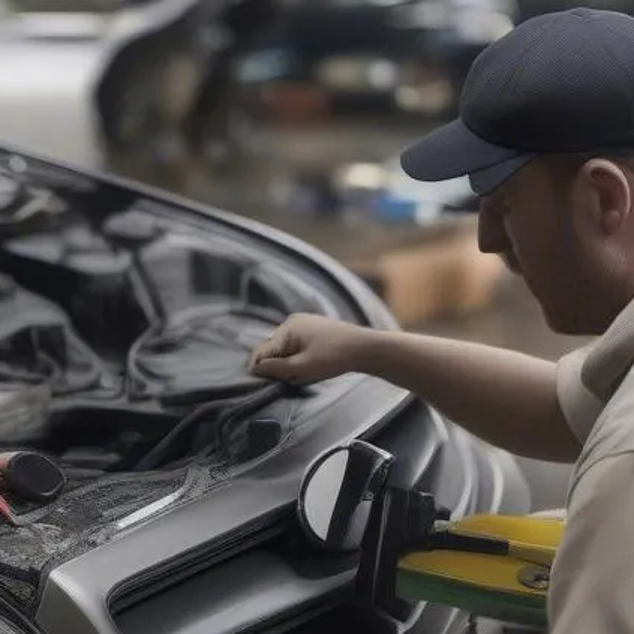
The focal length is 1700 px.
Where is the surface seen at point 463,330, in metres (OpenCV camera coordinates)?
(0.46, 0.04, 5.42)

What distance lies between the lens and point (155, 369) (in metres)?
2.25

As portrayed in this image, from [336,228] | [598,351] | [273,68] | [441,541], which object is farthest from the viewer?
[273,68]

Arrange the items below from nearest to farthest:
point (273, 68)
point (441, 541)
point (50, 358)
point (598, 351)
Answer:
point (598, 351) → point (441, 541) → point (50, 358) → point (273, 68)

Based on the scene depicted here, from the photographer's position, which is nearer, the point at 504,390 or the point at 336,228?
the point at 504,390

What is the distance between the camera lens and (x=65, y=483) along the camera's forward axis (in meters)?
1.84

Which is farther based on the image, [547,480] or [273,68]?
[273,68]

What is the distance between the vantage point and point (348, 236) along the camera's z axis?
640cm

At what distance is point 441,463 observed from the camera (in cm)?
216

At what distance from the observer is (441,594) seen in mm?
1624

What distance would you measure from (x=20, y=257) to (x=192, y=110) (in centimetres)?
614

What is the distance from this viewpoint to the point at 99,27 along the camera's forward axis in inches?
358

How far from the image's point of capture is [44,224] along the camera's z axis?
2752 mm

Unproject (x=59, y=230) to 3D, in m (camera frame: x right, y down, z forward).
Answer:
(-0.42, -0.14, 2.76)

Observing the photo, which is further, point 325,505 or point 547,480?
point 547,480

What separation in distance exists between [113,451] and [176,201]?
827mm

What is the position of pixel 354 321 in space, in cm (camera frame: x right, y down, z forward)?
(5, 1, 243)

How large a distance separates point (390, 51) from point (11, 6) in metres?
2.43

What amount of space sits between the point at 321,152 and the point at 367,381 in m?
7.55

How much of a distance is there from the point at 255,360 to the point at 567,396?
18.8 inches

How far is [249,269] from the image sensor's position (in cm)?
262

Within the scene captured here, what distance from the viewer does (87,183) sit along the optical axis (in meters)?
2.89

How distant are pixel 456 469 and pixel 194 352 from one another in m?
0.39
